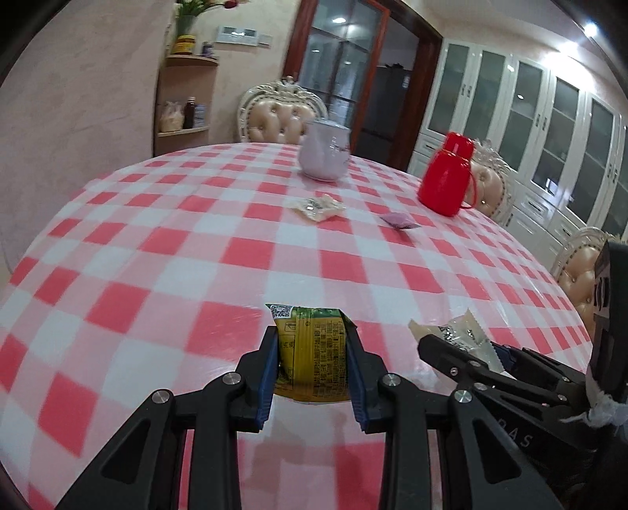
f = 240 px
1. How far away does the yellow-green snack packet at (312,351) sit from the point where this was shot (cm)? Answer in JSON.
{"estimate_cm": 10.6}
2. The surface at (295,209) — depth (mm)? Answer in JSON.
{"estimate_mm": 380}
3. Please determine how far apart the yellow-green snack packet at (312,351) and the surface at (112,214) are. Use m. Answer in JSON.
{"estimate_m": 0.373}
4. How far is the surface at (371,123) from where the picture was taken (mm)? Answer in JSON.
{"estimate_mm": 2309}
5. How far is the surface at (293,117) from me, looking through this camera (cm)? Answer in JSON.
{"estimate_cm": 114.9}
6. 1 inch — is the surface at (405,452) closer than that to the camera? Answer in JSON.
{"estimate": false}
